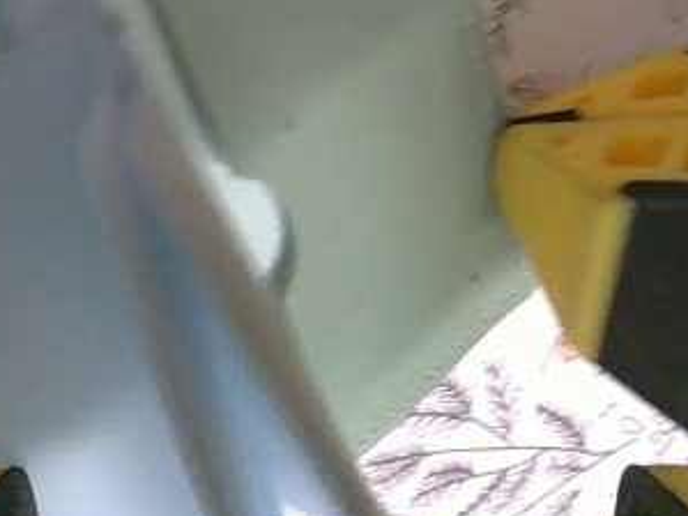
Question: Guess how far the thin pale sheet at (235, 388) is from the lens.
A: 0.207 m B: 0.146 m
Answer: B: 0.146 m

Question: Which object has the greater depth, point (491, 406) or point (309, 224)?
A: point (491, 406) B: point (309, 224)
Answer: A: point (491, 406)

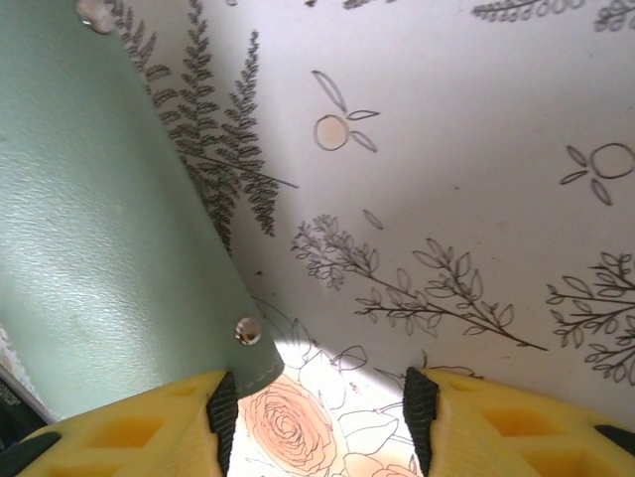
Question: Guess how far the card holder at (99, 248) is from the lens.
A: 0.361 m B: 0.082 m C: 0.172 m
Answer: B: 0.082 m

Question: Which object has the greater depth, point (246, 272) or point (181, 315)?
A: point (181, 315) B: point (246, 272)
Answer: B: point (246, 272)

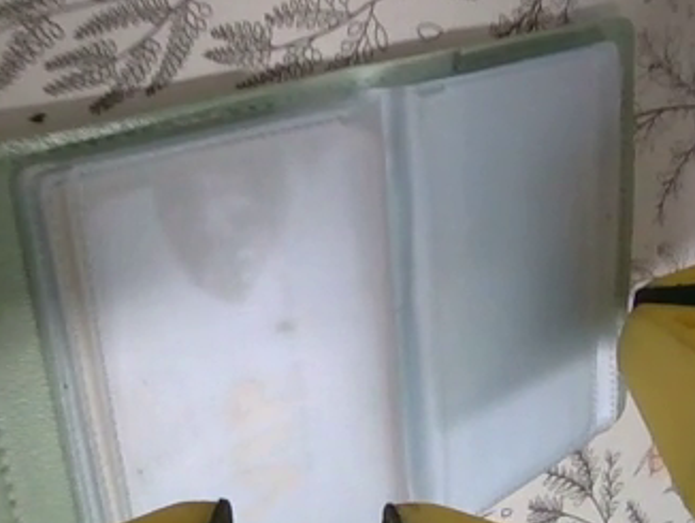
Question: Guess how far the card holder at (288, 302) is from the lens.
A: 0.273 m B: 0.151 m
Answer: B: 0.151 m

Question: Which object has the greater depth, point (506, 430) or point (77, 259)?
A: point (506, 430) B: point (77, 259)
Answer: A: point (506, 430)

